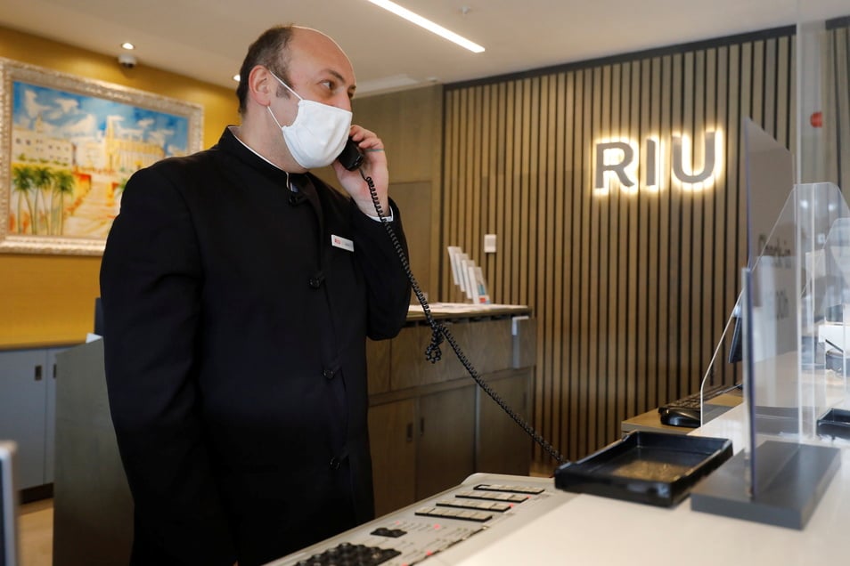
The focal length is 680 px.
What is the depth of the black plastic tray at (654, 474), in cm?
105.3
